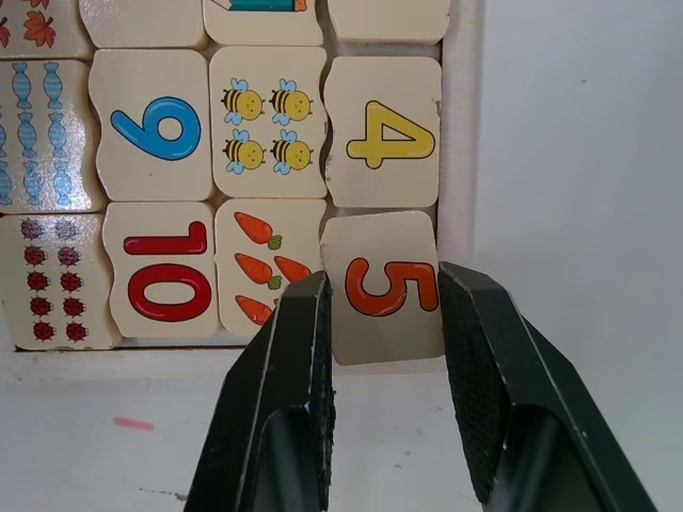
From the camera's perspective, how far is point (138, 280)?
0.346 feet

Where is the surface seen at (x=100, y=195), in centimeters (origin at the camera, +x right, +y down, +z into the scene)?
(-6.0, -1.4, 10.1)

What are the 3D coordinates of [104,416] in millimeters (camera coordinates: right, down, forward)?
(-69, 47, 119)

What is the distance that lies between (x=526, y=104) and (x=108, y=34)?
100 mm

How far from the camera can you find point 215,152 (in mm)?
99

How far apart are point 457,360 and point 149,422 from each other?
0.298ft

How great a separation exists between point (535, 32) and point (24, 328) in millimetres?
150

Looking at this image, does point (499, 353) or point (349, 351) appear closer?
point (499, 353)

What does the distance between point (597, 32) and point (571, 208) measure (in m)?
0.042

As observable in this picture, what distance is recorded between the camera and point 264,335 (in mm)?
73

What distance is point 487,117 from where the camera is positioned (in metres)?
0.101

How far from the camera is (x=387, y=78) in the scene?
96mm

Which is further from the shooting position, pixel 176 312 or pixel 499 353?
pixel 176 312

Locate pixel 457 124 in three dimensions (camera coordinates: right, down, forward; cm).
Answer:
(2.8, -3.1, 10.1)

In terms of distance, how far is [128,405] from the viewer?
11.8 cm

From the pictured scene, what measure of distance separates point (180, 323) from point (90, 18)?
0.075 metres

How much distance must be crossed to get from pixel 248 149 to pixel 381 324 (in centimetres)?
5.3

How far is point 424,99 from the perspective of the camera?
0.097 m

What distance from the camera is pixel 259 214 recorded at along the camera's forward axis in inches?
4.03

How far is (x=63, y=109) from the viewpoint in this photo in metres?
0.097

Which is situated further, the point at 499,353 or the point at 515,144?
the point at 515,144
